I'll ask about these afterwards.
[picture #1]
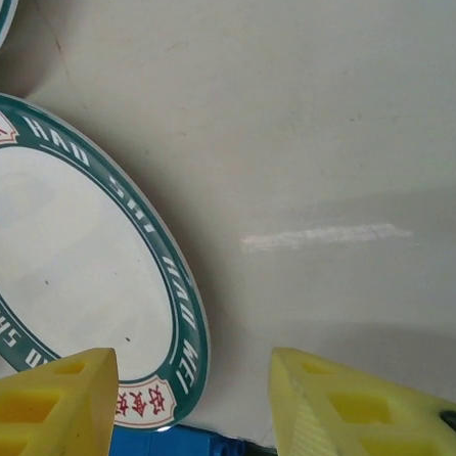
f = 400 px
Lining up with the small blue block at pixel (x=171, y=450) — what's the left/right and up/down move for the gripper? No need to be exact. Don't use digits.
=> left: one centimetre / down: thirteen centimetres
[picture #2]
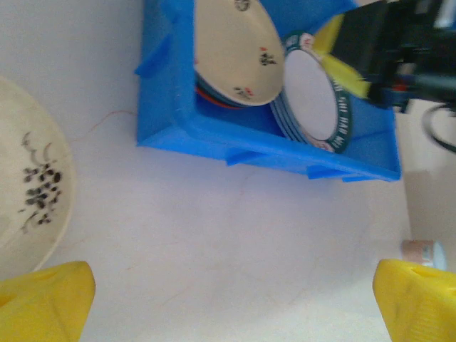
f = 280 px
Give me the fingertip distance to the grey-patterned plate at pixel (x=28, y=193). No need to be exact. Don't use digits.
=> sixteen centimetres
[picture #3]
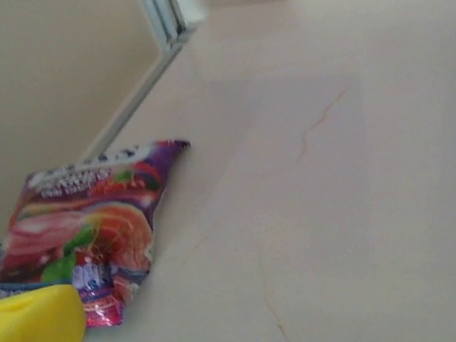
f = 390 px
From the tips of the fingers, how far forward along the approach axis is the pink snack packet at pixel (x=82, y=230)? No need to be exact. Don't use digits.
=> eleven centimetres
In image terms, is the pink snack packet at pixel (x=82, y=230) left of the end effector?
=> yep
